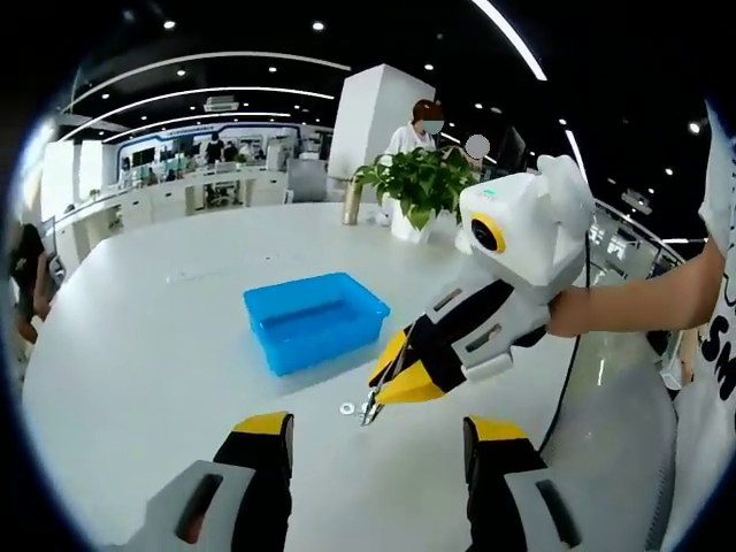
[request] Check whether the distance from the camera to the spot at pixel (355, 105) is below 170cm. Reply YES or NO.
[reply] NO.
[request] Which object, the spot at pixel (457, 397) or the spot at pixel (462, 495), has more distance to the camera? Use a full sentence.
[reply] Of the spot at pixel (457, 397) and the spot at pixel (462, 495), the camera is farther from the spot at pixel (457, 397).
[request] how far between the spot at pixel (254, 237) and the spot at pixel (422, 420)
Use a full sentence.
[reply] The straight-line distance between the spot at pixel (254, 237) and the spot at pixel (422, 420) is 61.7cm.
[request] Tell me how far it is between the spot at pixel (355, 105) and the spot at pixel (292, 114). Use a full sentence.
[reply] Measured point to point, the spot at pixel (355, 105) and the spot at pixel (292, 114) are 249.2cm apart.
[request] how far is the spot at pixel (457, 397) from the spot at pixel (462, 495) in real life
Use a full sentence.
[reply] A straight line from the spot at pixel (462, 495) to the spot at pixel (457, 397) would be 13.0cm long.
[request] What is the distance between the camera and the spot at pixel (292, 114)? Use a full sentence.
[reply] The distance between the lens and the spot at pixel (292, 114) is 380.6cm.
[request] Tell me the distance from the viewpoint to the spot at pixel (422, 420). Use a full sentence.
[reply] The distance from the camera to the spot at pixel (422, 420) is 24.5cm.
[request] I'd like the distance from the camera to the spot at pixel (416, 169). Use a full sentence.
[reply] The estimated depth of the spot at pixel (416, 169) from the camera is 62.2cm.
